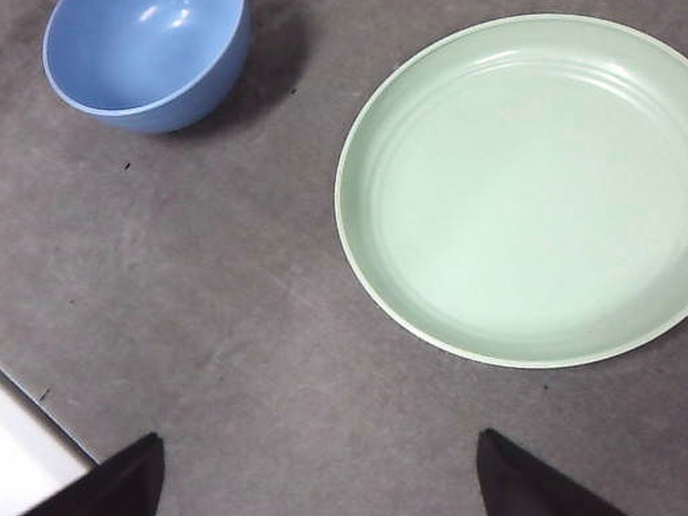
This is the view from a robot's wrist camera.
> With depth held fixed, what translation aligns the gripper with the plate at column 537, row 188? A rough figure will do.
right: 5 in / up: 1 in
> What left/right and up/down correction puts the bowl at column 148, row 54 dead ahead of the jaws? A rough figure will do.
left: 5 in / up: 3 in
